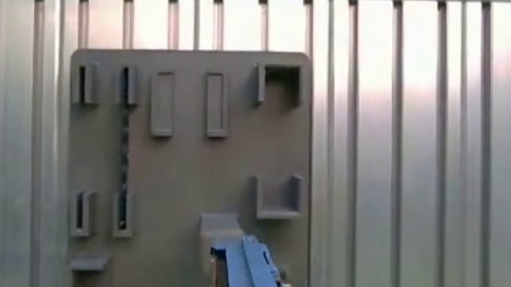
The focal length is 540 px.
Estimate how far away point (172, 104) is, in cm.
46.3
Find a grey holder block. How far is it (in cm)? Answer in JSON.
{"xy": [81, 216], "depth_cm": 45.2}
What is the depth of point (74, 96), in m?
0.447
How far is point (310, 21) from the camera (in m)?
0.478
